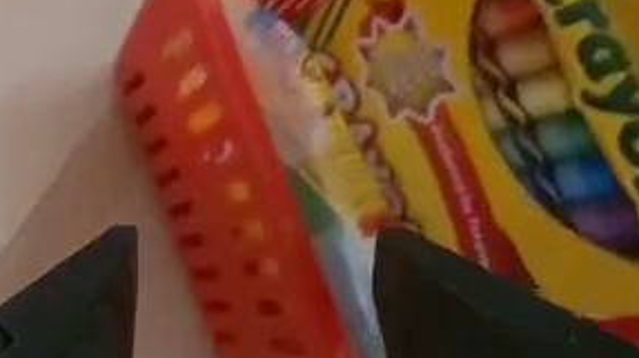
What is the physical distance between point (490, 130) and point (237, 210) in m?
0.04

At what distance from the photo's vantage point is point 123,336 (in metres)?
0.09

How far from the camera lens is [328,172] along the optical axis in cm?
13.5

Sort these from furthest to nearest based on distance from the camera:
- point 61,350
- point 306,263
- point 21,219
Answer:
point 21,219
point 306,263
point 61,350

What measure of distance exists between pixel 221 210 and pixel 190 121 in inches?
0.68

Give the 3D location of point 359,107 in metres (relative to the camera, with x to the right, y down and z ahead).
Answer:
(0.007, -0.014, 0.139)

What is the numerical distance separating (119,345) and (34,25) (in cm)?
9.1

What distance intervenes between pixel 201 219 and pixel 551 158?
0.06 metres

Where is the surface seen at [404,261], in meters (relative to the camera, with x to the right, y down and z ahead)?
(0.011, 0.011, 0.101)

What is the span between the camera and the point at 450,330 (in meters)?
0.09

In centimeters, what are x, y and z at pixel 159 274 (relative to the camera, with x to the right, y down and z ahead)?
(-3.5, 2.1, 15.8)

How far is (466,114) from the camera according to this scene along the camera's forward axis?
0.418 feet

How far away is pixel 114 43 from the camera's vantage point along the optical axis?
163mm

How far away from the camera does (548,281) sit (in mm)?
127

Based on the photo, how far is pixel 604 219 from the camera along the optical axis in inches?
4.69

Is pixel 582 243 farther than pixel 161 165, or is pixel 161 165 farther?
pixel 161 165

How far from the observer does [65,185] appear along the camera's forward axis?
0.484ft

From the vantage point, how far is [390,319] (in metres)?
0.11

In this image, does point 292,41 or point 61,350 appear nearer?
point 61,350

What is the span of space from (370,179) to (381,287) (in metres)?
0.03

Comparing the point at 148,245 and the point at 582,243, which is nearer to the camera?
the point at 582,243

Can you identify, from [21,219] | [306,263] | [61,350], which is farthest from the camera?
[21,219]
